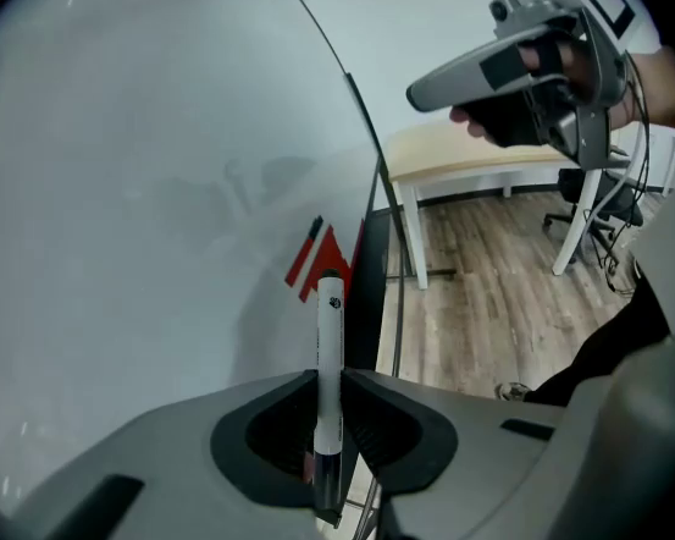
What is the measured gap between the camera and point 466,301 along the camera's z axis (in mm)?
961

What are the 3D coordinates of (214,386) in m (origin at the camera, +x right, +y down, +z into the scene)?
(-0.067, 0.064, 0.078)

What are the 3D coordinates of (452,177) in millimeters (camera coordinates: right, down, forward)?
(434, -348, 607)

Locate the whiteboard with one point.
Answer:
(111,210)

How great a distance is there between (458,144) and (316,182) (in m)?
0.86

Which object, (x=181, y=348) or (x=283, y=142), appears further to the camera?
(x=283, y=142)

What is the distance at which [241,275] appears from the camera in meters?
0.11

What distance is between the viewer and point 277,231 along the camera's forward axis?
14.0cm

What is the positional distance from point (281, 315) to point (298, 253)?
5.7 centimetres

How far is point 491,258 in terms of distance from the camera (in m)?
1.06

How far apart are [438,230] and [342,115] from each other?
4.475ft

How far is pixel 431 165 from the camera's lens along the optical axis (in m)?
0.61

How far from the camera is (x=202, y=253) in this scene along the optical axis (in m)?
0.08

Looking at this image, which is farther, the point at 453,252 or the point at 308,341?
the point at 453,252

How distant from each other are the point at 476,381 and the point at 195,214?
110.1cm

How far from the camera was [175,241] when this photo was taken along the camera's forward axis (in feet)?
0.23

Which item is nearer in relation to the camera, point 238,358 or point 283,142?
point 238,358

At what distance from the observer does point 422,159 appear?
2.220ft
